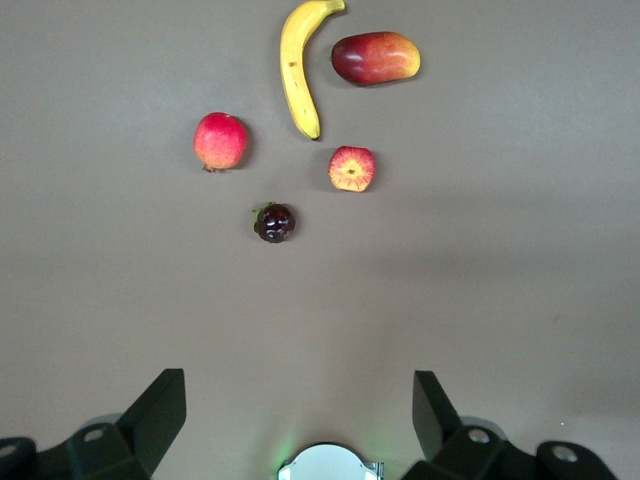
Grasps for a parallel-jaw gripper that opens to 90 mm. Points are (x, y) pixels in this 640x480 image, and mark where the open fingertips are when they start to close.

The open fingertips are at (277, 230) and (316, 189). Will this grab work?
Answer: No

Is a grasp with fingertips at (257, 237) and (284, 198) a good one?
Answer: Yes

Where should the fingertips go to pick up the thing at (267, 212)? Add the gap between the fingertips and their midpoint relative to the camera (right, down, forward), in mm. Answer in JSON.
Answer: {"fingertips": [[256, 206], [296, 236]], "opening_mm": 79, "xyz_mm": [-74, -36, 612]}

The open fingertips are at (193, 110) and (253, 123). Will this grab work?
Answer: No

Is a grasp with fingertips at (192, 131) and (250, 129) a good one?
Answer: Yes

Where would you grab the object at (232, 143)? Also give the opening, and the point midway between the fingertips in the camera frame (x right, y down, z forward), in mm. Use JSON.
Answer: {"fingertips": [[191, 141], [251, 146]], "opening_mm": 89, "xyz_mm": [-149, -147, 567]}

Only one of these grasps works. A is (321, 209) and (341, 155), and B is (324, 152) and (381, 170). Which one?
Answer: B

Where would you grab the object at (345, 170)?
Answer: [[325, 183], [377, 152]]

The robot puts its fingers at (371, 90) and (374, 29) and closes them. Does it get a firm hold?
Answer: Yes

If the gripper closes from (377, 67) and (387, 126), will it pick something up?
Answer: No

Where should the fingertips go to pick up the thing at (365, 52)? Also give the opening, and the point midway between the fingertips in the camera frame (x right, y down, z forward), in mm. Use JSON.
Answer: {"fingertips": [[371, 27], [377, 91]], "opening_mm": 85, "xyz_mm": [72, -260, 544]}

